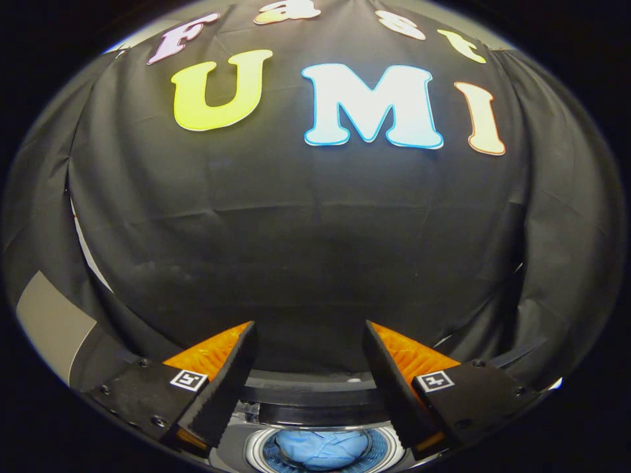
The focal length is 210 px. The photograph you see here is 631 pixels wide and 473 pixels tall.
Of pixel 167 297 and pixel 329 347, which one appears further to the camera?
pixel 329 347

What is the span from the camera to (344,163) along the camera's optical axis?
1.564 ft

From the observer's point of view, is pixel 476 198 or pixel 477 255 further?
pixel 477 255

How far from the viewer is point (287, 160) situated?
1.589ft

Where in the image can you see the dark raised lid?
(314,412)

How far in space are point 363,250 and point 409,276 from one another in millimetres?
183

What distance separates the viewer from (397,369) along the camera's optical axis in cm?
7.6

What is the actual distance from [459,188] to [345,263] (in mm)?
413

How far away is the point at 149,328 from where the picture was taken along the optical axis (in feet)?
1.933

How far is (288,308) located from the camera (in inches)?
26.12

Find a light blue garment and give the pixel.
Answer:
(321, 447)

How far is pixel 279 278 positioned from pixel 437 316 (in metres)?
0.631

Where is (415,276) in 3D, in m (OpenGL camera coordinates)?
(0.310, -0.140, -0.593)

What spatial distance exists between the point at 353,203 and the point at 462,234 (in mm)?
358

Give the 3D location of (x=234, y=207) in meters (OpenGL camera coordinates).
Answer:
(-0.218, 0.089, -0.537)

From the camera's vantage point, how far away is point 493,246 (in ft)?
1.763

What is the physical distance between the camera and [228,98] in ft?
1.349

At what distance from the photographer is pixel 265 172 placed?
498 millimetres

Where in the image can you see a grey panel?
[50,322]

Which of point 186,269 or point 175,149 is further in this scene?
point 186,269
